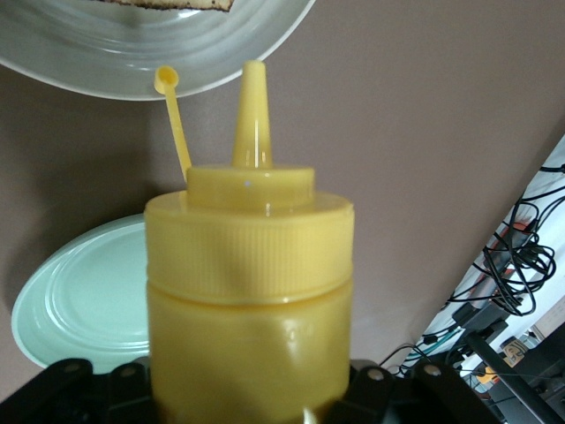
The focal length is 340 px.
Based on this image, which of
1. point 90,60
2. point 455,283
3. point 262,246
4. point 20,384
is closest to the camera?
point 262,246

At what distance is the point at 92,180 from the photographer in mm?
214

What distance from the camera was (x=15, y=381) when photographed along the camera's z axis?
0.300 metres

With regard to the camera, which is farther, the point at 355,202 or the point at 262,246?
the point at 355,202

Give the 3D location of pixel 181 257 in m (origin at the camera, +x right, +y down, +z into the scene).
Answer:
(-0.024, 0.010, 0.080)

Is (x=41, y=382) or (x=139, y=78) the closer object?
(x=41, y=382)

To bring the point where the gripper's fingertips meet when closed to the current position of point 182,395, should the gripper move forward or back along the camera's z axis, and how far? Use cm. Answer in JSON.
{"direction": "back", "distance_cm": 7.7}

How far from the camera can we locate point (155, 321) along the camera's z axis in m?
0.088

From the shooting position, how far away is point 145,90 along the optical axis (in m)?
0.175

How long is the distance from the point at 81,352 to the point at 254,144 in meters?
0.289

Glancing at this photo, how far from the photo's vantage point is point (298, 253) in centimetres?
8.1

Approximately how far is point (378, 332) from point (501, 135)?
38.2cm

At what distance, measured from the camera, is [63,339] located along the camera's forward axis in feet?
0.911

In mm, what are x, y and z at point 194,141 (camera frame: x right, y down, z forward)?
(-60, -48, 229)

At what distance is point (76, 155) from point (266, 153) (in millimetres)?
149

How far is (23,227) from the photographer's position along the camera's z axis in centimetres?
21.3

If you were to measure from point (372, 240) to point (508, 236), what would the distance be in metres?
0.307

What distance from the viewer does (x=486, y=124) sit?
13.97 inches

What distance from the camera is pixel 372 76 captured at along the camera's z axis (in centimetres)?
25.6

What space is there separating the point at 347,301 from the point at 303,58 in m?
0.174

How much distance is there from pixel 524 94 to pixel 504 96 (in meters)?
0.031

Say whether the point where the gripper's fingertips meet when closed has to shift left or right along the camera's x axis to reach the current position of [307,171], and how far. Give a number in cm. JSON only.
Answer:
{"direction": "right", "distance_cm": 2.2}

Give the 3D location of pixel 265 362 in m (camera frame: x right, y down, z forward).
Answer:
(-0.005, 0.036, 0.081)

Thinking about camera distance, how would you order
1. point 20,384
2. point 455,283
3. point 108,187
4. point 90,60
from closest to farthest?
point 90,60
point 108,187
point 20,384
point 455,283

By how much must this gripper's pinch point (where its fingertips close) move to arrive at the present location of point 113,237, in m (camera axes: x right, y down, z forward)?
(-0.107, -0.043, 0.071)

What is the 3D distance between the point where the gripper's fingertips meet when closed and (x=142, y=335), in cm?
21.0
